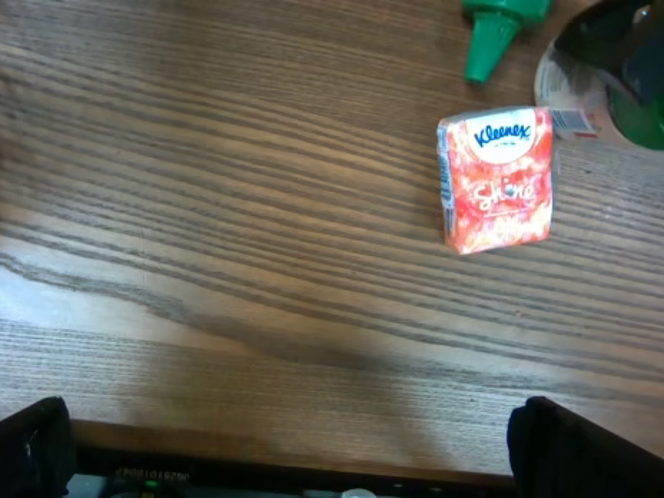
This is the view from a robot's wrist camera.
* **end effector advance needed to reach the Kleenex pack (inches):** 6.6
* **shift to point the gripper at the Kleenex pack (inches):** 4.2 right / 0.1 up
